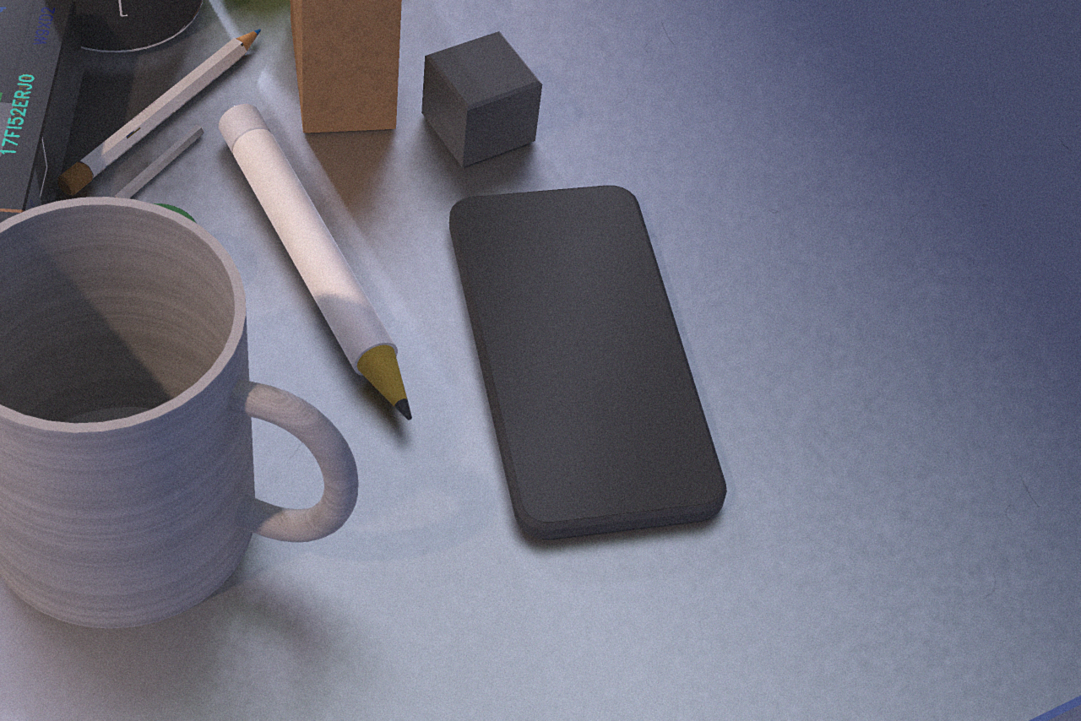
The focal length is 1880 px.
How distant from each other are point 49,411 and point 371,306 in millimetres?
112

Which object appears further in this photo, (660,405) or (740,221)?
(740,221)

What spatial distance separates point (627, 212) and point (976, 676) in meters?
0.208

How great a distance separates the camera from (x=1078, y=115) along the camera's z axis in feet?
2.448

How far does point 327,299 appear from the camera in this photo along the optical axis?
2.084 feet

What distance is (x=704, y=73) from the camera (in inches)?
29.19

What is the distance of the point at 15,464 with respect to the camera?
50.4 cm

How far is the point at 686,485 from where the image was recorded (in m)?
0.608

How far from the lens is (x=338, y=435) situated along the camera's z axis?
522 mm

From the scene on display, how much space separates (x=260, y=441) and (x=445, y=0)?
228mm

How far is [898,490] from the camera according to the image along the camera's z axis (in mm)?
624

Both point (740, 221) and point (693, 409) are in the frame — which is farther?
point (740, 221)

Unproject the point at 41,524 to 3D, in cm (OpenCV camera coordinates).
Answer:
(-13.9, 4.6, 52.4)

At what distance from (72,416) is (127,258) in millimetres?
77

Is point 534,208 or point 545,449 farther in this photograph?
point 534,208

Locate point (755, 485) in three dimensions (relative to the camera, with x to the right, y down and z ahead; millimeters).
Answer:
(71, 41, 620)

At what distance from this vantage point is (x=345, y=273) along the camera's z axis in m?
0.640

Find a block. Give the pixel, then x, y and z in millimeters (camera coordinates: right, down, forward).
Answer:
(480, 98), at (-21, -94, 676)
